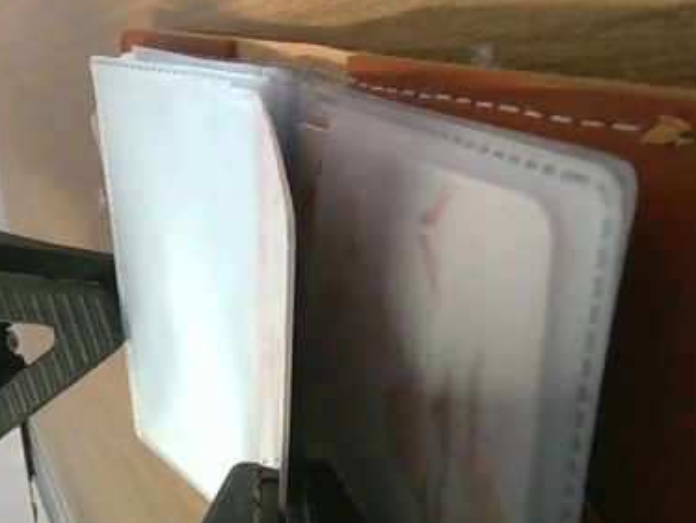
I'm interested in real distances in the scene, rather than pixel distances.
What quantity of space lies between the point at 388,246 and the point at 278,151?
0.077ft

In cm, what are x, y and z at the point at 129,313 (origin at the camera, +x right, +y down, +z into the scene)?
(-5.2, 1.2, 16.9)

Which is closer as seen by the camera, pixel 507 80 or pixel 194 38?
pixel 507 80

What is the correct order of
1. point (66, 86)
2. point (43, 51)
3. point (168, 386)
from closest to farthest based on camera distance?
point (168, 386) < point (66, 86) < point (43, 51)

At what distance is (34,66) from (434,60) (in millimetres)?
293

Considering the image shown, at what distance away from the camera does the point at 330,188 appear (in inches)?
3.98

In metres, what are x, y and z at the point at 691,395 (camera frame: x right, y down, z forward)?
(0.029, 0.011, 0.064)

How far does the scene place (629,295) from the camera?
6.8cm

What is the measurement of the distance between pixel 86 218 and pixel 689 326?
0.815ft

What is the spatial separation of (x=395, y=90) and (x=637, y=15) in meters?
0.033

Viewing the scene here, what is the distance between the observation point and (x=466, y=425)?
82mm

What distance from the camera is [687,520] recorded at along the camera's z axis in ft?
0.219

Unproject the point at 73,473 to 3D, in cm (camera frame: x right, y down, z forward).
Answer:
(-16.6, 12.8, 42.7)

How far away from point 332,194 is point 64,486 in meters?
0.450

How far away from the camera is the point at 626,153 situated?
6.5 centimetres

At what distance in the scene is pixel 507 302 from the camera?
2.89 inches

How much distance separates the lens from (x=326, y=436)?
0.367 ft

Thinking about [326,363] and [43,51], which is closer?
[326,363]

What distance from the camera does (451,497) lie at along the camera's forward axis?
0.283ft

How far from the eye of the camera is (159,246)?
15.0 centimetres

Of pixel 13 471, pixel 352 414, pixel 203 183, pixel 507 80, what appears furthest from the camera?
pixel 13 471

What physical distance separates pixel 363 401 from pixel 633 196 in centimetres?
5.1
